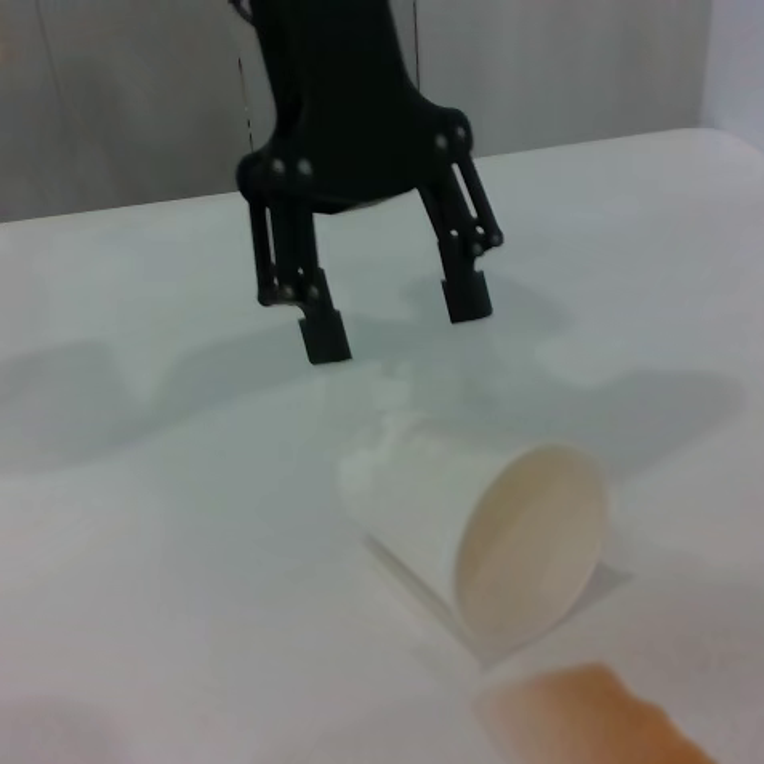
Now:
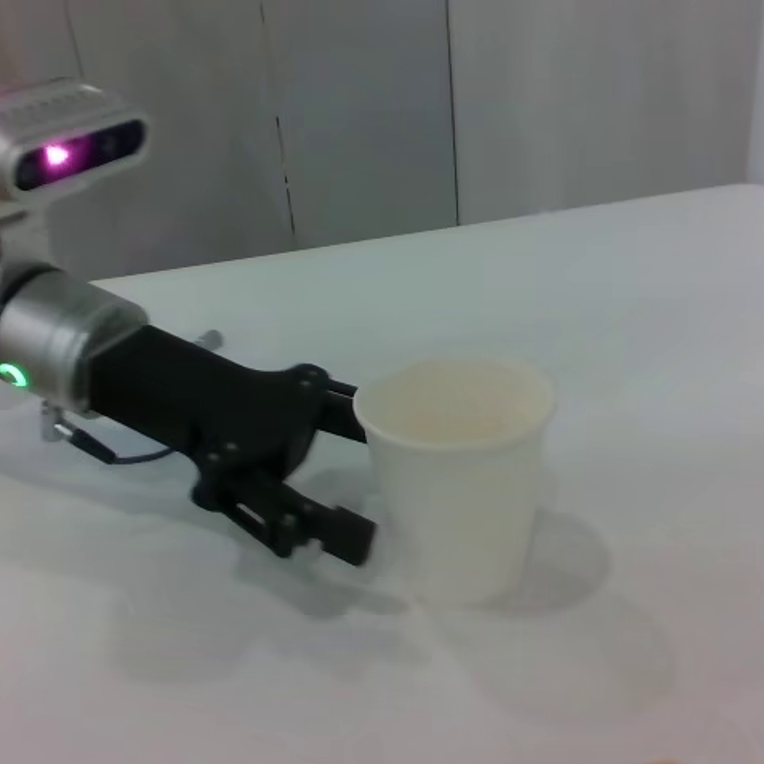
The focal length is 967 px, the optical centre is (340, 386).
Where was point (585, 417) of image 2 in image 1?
[534, 349]
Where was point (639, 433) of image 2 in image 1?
[585, 364]
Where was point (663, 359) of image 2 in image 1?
[611, 295]
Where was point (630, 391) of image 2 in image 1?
[577, 325]
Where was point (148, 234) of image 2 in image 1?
[108, 177]
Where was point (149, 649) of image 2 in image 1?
[110, 564]
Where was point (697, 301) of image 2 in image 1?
[646, 241]
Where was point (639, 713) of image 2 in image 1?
[573, 617]
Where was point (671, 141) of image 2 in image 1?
[631, 88]
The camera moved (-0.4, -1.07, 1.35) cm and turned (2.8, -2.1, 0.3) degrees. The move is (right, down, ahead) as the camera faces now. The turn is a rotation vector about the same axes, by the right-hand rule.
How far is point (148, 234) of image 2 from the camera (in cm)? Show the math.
Same point in image 1: (108, 177)
Lens distortion: small
With the camera's turn undone = (108, 177) rotated by (-2.8, 2.1, -0.3) degrees = (146, 229)
Parallax in y = 229 - 234 = -5 px, too small to triangulate
Depth ≈ 186.9 cm
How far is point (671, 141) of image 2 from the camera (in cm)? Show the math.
Same point in image 1: (631, 88)
Lens distortion: small
With the camera's turn undone = (631, 88) rotated by (-2.8, 2.1, -0.3) degrees = (664, 134)
Parallax in x = 664 - 671 = -7 px, too small to triangulate
Depth ≈ 134.5 cm
